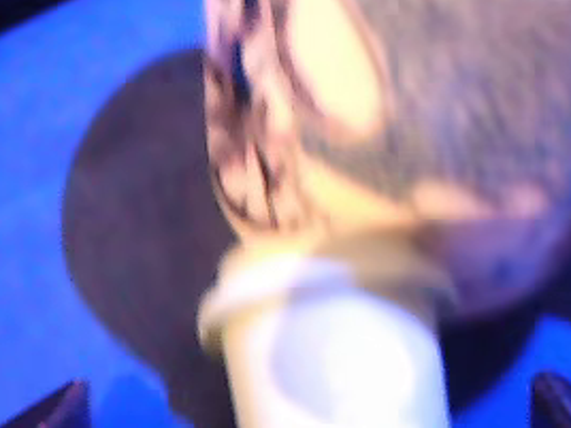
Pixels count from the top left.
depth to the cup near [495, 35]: 10.1 centimetres
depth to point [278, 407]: 12.3 centimetres
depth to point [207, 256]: 16.2 centimetres
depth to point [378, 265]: 13.1 centimetres
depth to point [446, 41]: 10.4 centimetres
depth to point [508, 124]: 11.3 centimetres
